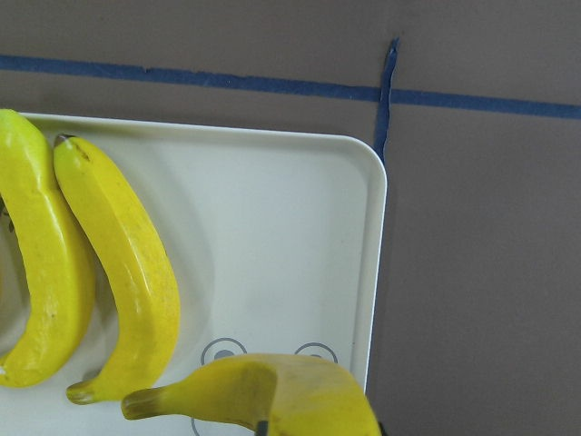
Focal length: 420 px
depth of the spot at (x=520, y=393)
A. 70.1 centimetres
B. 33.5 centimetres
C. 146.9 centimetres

B

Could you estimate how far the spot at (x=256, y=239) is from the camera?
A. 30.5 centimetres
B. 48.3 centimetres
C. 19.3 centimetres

A

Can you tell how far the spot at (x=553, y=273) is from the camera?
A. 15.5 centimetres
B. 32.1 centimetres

B

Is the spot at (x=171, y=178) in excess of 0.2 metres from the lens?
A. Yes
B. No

A

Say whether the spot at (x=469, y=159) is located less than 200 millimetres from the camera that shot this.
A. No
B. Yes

A

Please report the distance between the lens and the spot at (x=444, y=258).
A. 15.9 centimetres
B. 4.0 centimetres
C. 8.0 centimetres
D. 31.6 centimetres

D

